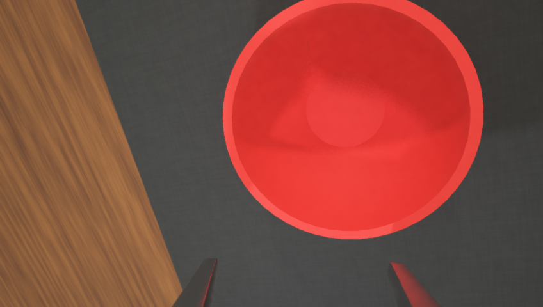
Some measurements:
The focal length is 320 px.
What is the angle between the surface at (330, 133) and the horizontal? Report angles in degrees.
0°.
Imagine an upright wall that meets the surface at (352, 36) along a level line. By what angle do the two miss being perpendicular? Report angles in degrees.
50°.
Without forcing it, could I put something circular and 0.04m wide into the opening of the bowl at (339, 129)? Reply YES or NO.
YES.
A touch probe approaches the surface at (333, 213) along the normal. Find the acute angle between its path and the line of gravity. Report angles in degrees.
77°.
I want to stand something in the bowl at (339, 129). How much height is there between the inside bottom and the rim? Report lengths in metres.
0.04m.
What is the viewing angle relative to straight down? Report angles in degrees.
23°.
